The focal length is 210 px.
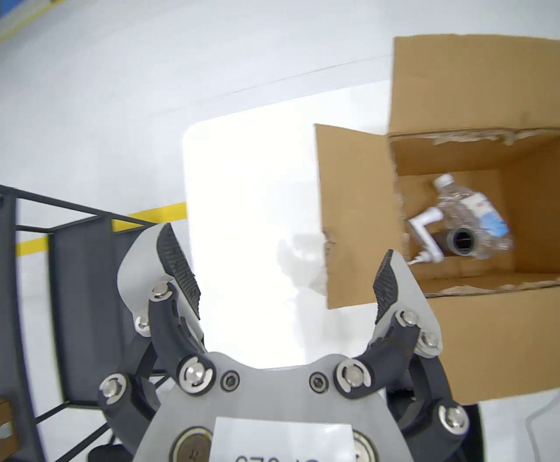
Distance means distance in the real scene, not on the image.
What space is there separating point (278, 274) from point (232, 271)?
0.103 meters

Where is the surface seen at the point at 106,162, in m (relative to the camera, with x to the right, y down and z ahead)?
(-1.058, -0.463, 1.285)

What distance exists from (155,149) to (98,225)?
610 millimetres

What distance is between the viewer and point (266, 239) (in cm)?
46.5

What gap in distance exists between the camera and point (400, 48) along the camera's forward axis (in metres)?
0.244

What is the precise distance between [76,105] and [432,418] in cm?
220.8

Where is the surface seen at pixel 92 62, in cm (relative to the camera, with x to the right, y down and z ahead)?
(-133.9, -128.9, 142.0)

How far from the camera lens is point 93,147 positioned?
131.5 centimetres

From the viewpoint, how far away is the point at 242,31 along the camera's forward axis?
4.219 ft

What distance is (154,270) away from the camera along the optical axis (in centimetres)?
8.0

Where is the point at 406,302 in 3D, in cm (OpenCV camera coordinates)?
(6.0, 3.0, 9.2)

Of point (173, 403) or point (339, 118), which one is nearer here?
point (173, 403)

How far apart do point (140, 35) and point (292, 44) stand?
1.126 metres

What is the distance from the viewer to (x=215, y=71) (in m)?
1.269

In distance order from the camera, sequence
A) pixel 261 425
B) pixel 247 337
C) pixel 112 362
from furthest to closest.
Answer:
pixel 112 362 > pixel 247 337 > pixel 261 425

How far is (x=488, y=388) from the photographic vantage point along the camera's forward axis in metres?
0.221

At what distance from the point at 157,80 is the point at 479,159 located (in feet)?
5.653

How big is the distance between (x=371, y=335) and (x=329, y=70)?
4.593 ft

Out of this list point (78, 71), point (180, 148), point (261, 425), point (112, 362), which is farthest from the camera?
point (78, 71)

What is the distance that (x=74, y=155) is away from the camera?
1.332m

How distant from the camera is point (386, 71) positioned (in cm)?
113.4

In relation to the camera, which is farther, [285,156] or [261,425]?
[285,156]

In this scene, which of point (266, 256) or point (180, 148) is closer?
point (266, 256)
